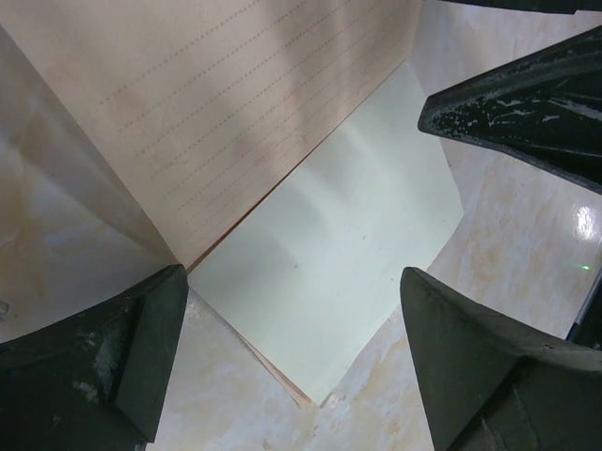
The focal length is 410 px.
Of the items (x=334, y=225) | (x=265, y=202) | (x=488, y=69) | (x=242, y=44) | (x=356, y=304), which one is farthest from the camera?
(x=488, y=69)

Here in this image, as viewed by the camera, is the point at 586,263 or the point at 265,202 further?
the point at 586,263

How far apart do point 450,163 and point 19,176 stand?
213 mm

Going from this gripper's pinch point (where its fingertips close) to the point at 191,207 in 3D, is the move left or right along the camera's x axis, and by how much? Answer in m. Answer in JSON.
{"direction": "left", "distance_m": 0.037}

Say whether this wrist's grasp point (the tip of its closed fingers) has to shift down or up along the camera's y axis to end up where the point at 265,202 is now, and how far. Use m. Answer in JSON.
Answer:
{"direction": "up", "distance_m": 0.029}

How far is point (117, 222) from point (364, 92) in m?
0.123

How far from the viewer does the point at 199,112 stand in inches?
5.70

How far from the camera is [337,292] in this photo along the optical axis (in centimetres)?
20.5

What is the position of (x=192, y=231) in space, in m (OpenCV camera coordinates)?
(-0.041, 0.002, 0.152)

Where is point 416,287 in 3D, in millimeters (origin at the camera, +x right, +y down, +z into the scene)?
(37, 20, 131)

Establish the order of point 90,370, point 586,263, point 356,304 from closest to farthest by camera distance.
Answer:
point 90,370
point 356,304
point 586,263

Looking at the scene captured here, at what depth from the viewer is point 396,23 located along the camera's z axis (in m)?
0.193

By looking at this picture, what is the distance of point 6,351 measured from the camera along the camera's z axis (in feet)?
0.231

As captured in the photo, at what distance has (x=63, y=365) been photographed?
7.0 cm

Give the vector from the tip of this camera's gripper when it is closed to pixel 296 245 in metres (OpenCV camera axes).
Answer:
(0.002, -0.010, 0.035)

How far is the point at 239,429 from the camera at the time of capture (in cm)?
18.6

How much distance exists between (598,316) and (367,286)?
369 millimetres

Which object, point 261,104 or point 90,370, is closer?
point 90,370

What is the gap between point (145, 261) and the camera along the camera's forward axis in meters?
0.144

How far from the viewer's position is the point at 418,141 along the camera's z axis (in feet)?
0.722

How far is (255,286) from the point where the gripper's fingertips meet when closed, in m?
0.031

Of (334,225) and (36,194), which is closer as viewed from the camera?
(36,194)

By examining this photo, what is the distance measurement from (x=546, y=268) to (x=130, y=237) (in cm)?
35.2

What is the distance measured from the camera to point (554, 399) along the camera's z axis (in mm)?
62

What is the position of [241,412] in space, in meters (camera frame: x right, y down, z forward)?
(-0.027, 0.085, 0.185)

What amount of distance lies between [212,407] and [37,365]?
125 millimetres

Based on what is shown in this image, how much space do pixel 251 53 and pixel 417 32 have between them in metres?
0.097
